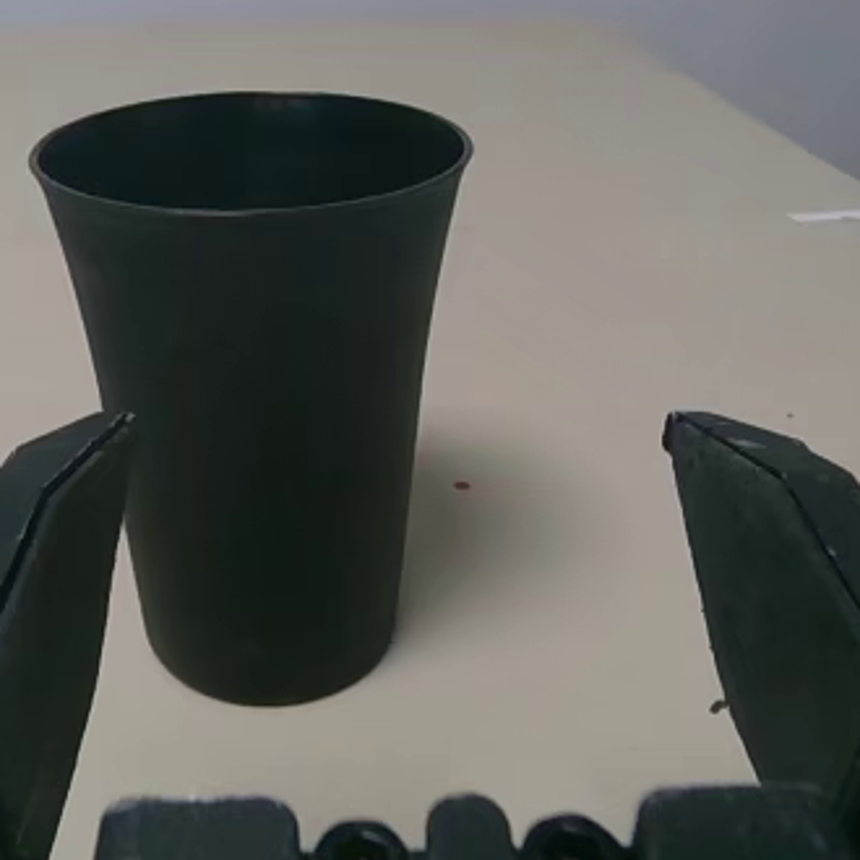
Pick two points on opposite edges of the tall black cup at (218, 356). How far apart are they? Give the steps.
Physical size: about 13.4 cm
Opposite edges: (169, 667), (260, 93)
Apparent size = sqrt((260 - 169)^2 + (667 - 93)^2) = 581 px
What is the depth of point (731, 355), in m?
0.380
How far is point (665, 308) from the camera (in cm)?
41.7
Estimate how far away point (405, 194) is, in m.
0.177
